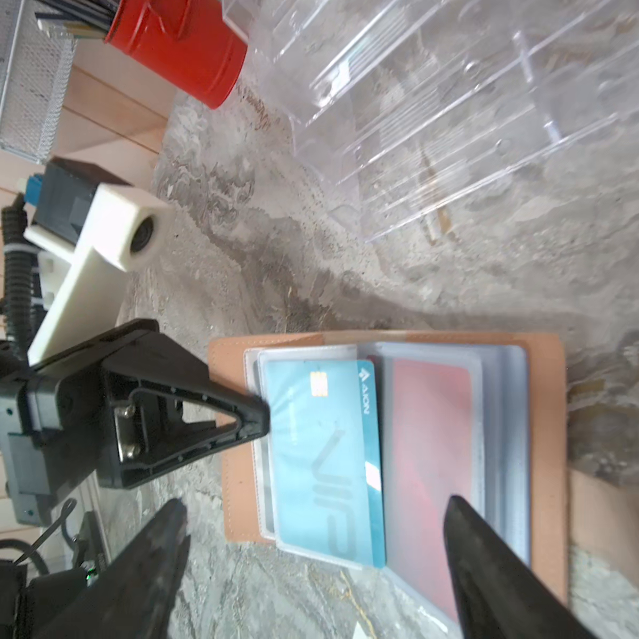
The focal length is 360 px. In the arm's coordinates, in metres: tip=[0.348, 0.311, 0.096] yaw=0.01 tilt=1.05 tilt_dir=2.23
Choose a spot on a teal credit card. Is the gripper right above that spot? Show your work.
Teal credit card: at (321, 395)
Spot straight below the gripper: (424, 496)
Gap right in the picture ≈ -0.037 m
Gap up in the picture ≈ 0.034 m
Picture right, in the arm's axes = (cos(yaw), sin(yaw)) = (cos(0.01), sin(0.01)) = (1.000, 0.010)
Picture up, in the arm's axes = (-sin(yaw), cos(yaw)) = (-0.010, 1.000)
Move = gap right × picture right + gap up × picture up = -0.037 × (1.000, 0.010) + 0.034 × (-0.010, 1.000) = (-0.037, 0.034) m
Target = tip + move = (0.348, 0.311) + (-0.037, 0.034) = (0.311, 0.345) m
Distance to move = √((-0.037)² + 0.034²) = 0.050 m
Lined up (within 0.02 m)? 0.050 ≥ 0.02, so no
